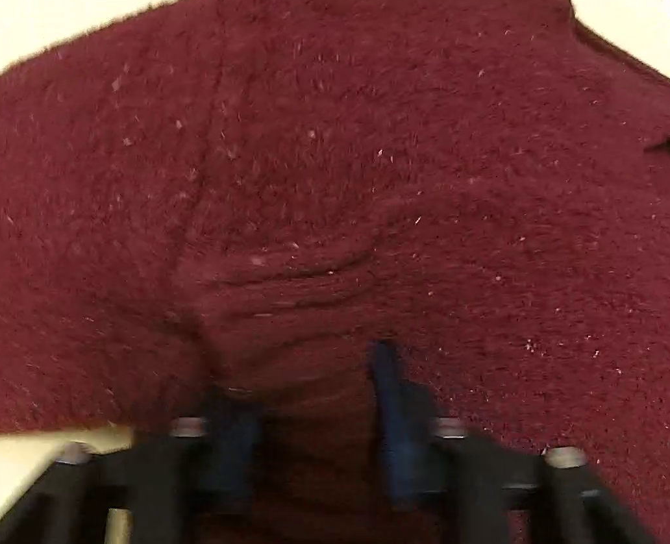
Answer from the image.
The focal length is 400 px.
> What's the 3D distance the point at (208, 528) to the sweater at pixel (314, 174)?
roughly 10.3 centimeters
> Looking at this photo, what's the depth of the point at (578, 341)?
roughly 11.2 centimeters
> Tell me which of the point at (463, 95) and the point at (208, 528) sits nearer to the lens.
the point at (208, 528)
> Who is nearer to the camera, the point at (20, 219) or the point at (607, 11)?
the point at (20, 219)
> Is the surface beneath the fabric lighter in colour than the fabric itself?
Yes, it is lighter.
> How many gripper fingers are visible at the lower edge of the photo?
Two gripper fingers are visible.
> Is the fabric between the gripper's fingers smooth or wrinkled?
The fabric there is wrinkled.
